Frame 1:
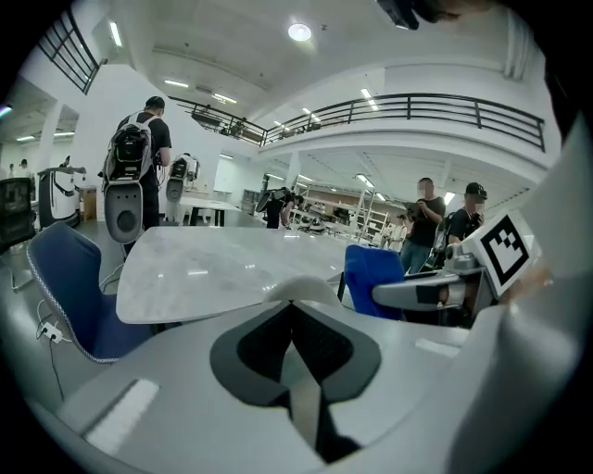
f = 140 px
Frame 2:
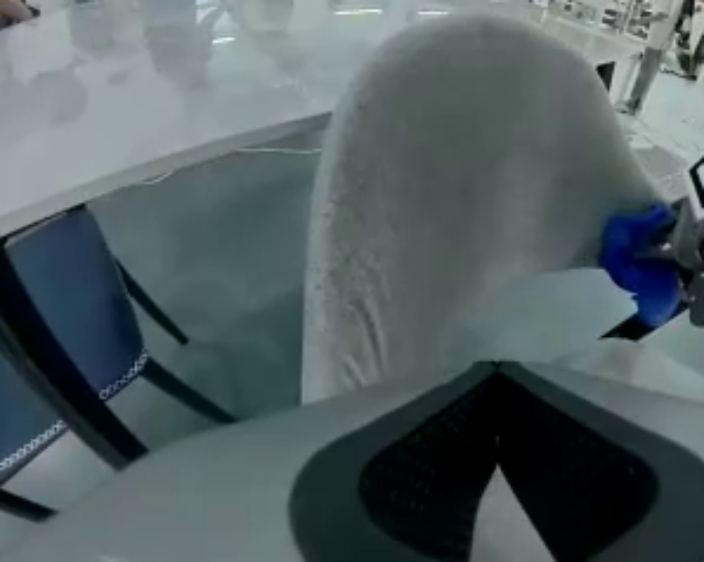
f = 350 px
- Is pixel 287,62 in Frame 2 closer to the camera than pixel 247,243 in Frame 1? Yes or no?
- Yes.
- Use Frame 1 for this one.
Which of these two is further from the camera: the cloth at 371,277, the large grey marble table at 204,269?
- The large grey marble table.
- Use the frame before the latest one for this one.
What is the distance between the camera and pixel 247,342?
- About 6.0 centimetres.
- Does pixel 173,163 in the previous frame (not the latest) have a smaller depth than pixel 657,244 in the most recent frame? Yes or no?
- No.
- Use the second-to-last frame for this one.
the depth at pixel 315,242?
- About 101.5 centimetres.
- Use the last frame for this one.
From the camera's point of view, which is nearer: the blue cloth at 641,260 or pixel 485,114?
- Pixel 485,114.
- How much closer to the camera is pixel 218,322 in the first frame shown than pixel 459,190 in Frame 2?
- 16.0 centimetres.
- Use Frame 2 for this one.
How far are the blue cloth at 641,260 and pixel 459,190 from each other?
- About 23.7 centimetres.
